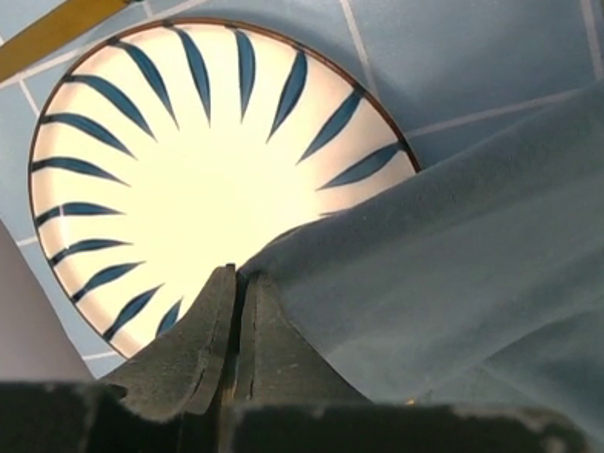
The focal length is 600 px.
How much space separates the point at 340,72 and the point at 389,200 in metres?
0.085

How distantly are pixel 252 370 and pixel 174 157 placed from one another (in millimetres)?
209

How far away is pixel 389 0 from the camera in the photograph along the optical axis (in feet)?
0.766

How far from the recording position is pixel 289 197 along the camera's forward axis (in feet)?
0.903

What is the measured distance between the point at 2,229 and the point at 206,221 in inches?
5.33

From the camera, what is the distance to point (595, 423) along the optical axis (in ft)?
0.907

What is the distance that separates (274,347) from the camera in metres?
0.095

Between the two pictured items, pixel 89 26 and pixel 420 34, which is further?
pixel 89 26

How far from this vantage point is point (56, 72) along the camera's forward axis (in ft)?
0.929

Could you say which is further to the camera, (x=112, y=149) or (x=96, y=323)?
(x=96, y=323)

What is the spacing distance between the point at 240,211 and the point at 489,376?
0.136m

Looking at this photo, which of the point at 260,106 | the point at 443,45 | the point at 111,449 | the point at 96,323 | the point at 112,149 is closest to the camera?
the point at 111,449

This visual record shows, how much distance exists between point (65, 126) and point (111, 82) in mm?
36

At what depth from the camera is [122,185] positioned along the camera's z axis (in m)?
0.294

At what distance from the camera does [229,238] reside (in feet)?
0.964

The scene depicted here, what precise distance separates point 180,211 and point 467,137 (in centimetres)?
13.8

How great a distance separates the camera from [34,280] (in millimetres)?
351

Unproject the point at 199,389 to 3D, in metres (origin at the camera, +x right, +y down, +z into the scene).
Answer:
(-0.013, 0.021, 0.077)

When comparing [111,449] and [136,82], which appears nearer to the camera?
[111,449]

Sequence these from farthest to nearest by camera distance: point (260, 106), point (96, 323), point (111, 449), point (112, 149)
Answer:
point (96, 323) > point (112, 149) > point (260, 106) > point (111, 449)

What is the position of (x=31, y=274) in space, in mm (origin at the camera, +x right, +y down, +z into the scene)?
(-161, 28, 350)

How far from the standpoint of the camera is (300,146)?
0.262 meters

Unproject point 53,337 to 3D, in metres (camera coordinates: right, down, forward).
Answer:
(-0.151, 0.067, 0.359)
